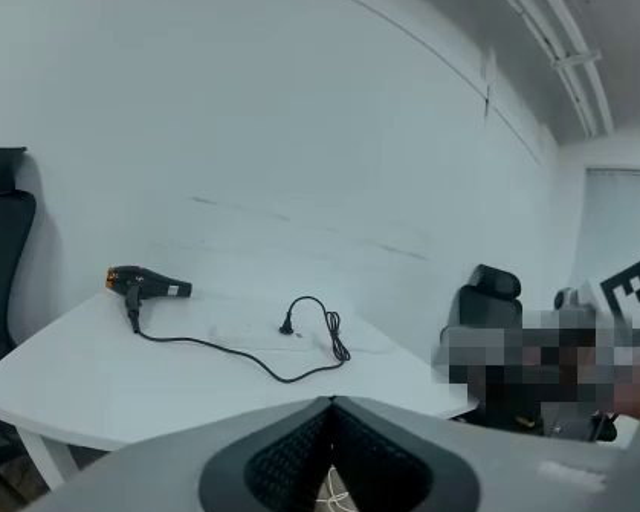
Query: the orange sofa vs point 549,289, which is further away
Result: Not in frame
